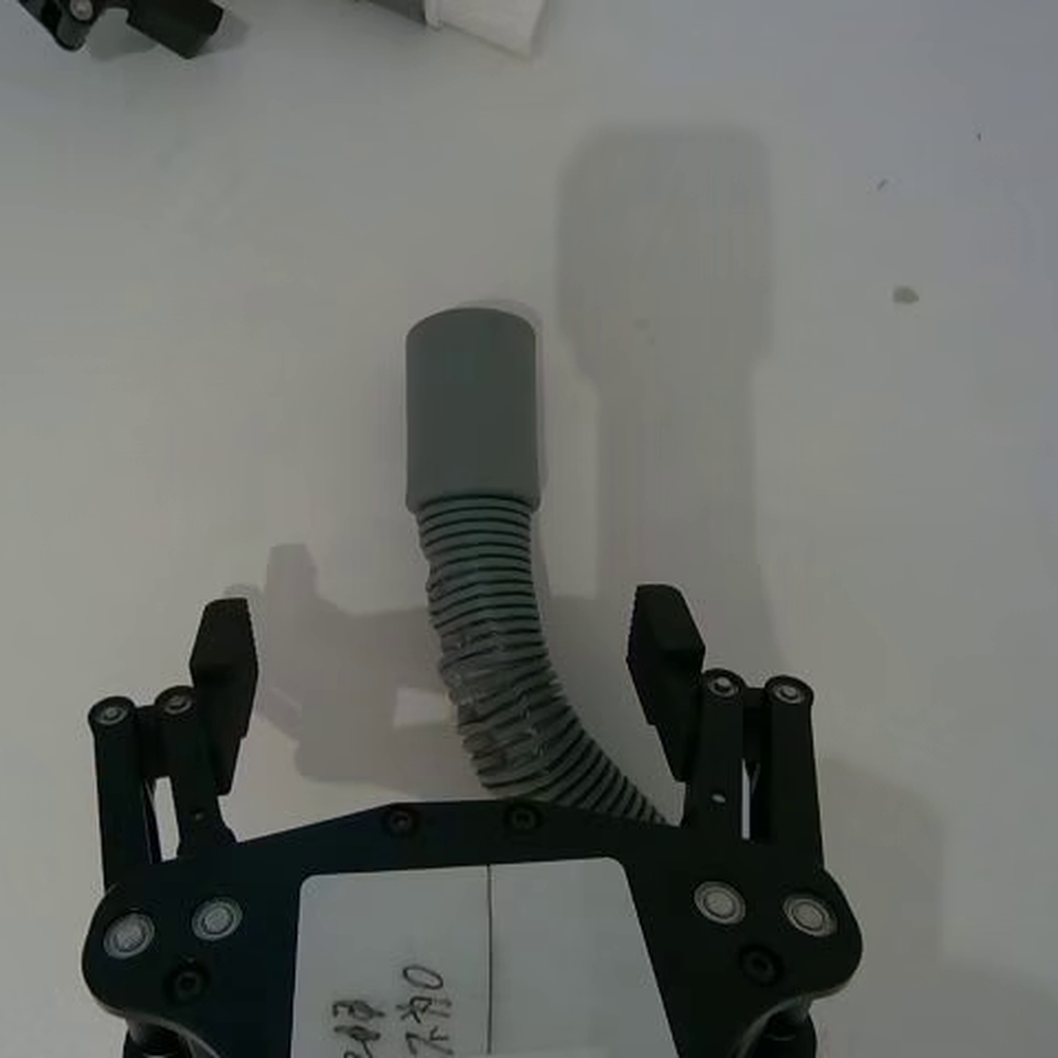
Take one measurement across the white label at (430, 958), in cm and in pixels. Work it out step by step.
Actual size: about 4.1 cm
Edge pixels: (298, 958), (649, 958)
Apparent size = 649 - 298 = 351 px
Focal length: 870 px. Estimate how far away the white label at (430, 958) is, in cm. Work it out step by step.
Depth = focal length * actual size / apparent size = 870 * 4.1 / 351 = 10.2 cm
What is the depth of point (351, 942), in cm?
10.2
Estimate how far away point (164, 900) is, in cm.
10.8
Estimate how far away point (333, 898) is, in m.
0.11
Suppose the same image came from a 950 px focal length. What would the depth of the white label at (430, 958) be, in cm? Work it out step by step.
Depth = focal length * actual size / apparent size = 950 * 4.1 / 351 = 11.1 cm
